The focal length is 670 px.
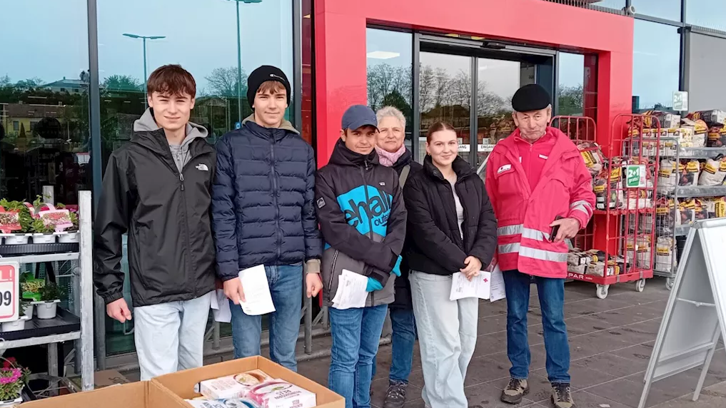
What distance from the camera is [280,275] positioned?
300 cm

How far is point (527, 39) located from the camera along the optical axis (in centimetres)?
642

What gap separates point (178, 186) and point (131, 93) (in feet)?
6.33

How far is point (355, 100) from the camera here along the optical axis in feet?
17.0

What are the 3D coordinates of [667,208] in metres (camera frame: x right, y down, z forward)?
(3.21, 0.05, 7.15)

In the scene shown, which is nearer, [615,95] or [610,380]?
[610,380]

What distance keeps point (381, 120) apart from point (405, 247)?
0.67m

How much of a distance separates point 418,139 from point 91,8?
2.92m

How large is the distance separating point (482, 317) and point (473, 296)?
9.37 ft

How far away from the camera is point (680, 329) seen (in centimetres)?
358

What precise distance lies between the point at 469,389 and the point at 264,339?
1.62 meters

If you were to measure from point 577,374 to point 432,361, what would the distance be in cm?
156

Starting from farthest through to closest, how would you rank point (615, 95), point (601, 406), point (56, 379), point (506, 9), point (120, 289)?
point (615, 95) → point (506, 9) → point (601, 406) → point (56, 379) → point (120, 289)

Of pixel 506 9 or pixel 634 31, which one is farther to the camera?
pixel 634 31

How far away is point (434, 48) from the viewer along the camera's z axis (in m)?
6.23

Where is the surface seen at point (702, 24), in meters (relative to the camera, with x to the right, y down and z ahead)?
(4.30, -2.28, 8.60)

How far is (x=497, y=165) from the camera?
3.91 meters

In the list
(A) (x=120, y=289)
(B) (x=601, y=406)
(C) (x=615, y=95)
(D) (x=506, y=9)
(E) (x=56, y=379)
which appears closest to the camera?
(A) (x=120, y=289)

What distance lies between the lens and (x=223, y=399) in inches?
65.1

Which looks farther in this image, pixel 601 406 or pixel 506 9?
pixel 506 9

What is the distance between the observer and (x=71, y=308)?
4.03 metres

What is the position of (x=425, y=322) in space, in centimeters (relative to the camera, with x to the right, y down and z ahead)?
(31, 59, 332)

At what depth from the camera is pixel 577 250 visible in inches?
279
